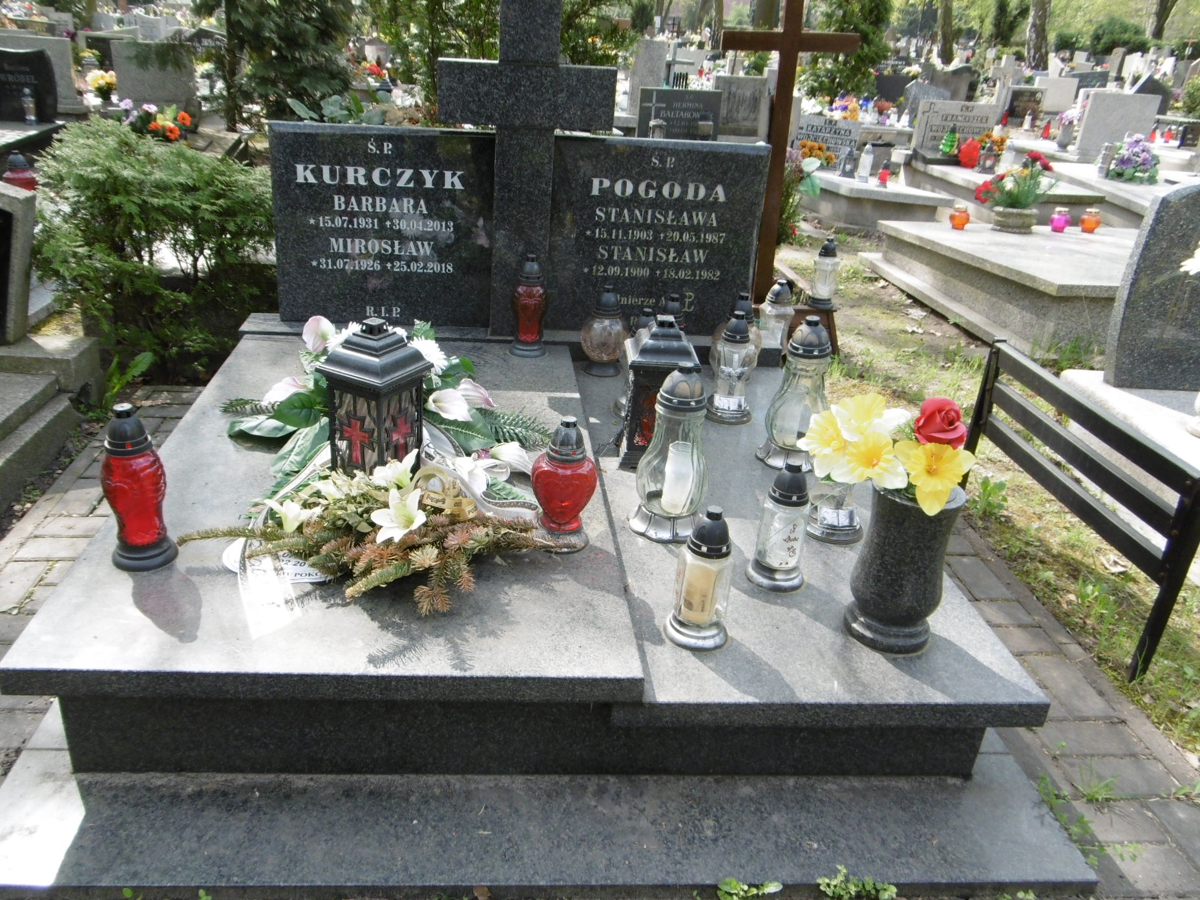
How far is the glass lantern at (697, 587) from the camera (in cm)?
165.7
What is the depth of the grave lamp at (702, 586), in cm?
165.7
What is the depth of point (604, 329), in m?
2.789
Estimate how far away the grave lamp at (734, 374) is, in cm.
254.6
